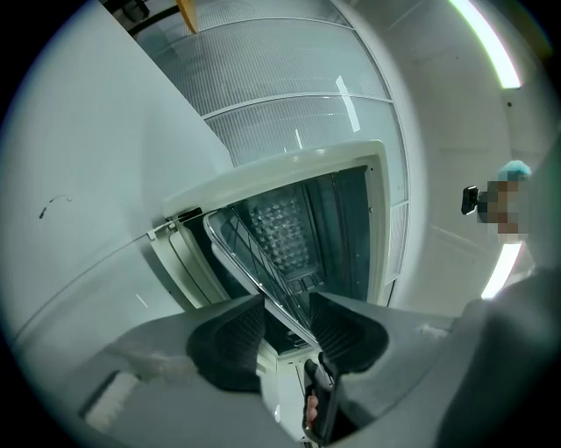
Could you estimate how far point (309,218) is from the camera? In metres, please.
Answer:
roughly 0.372 metres
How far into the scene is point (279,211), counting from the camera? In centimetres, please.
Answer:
roughly 36.5 centimetres
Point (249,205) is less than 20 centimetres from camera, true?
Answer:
no
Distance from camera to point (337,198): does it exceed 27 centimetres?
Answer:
no
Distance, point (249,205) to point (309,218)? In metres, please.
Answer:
roughly 0.172 metres
